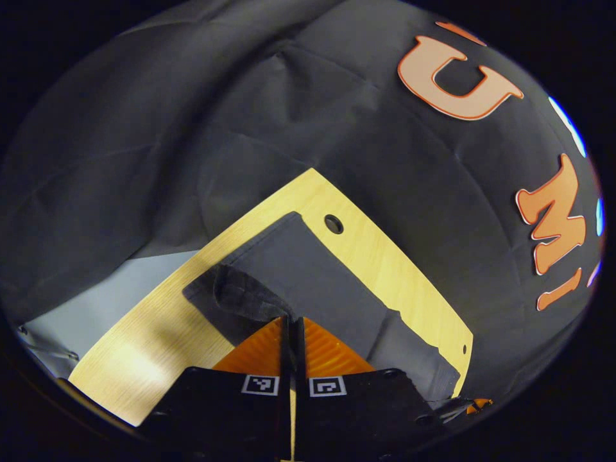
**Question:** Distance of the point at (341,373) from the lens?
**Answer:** 0.070 meters, roughly.

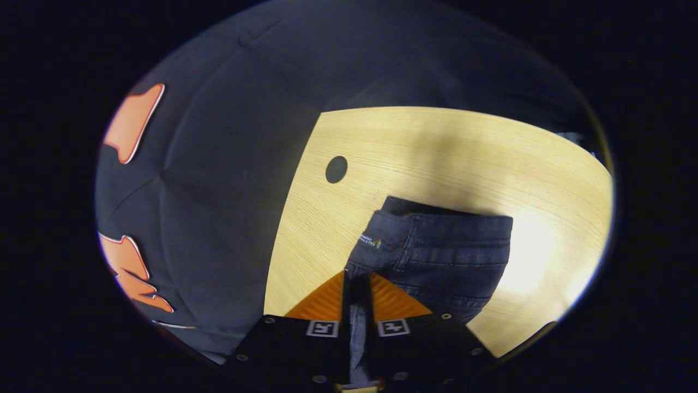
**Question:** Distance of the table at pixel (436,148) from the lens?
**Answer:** 0.216 meters, roughly.

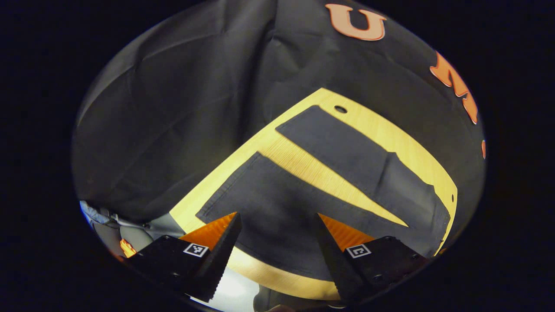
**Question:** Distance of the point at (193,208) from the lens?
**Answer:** 0.211 meters, roughly.

